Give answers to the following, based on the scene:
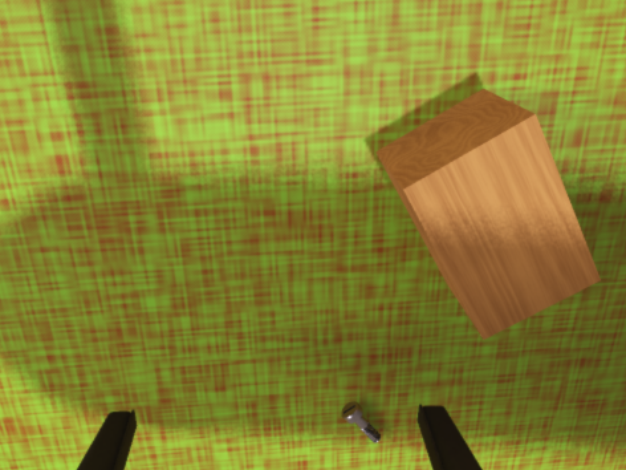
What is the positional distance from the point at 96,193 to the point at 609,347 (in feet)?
0.609

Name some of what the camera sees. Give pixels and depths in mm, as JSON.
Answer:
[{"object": "block", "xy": [491, 210], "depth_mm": 153}, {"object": "bolt", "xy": [357, 417], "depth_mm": 210}]

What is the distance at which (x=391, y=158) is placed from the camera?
168 millimetres

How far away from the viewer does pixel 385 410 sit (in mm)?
219

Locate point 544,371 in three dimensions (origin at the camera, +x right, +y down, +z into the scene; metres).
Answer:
(0.085, 0.050, 0.220)

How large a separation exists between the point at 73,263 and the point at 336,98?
95 mm

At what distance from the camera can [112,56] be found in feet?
0.523

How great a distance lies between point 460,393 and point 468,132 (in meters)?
0.108

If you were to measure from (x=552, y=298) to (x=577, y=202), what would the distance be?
0.043m

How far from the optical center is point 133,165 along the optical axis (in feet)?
0.564

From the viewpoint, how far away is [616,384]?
226mm

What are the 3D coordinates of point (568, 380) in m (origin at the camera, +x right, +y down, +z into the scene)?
(0.095, 0.054, 0.223)

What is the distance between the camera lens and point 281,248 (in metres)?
0.188

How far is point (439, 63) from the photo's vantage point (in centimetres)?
17.0

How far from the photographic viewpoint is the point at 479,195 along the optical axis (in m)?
0.151
